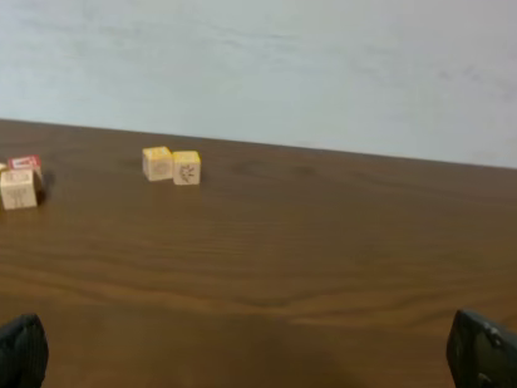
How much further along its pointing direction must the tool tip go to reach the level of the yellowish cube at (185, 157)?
0.376 m.
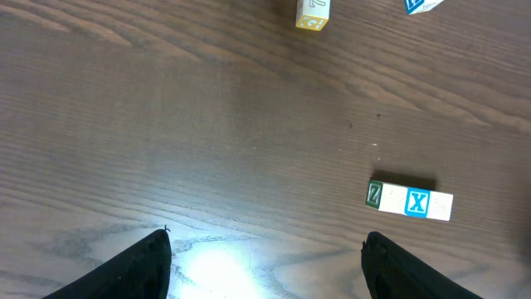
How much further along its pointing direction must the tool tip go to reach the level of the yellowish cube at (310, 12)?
0.246 m.
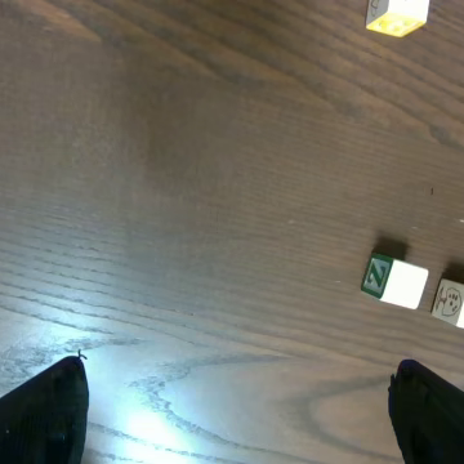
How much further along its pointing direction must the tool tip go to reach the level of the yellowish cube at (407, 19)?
0.239 m.
